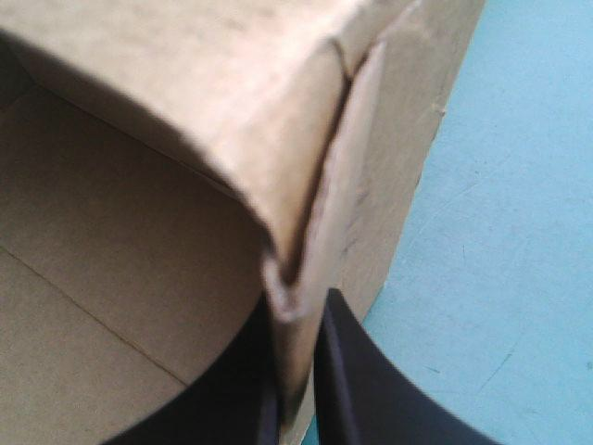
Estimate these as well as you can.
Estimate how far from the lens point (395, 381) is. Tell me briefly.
In camera coordinates, point (395, 381) has a depth of 7.8 centimetres.

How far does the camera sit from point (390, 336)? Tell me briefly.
Point (390, 336) sits 23.4 centimetres from the camera.

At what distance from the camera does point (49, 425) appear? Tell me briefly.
Along the camera's viewing axis, point (49, 425) is 20.8 centimetres out.

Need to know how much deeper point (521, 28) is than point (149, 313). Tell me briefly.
In this image, point (521, 28) is behind point (149, 313) by roughly 10.9 centimetres.

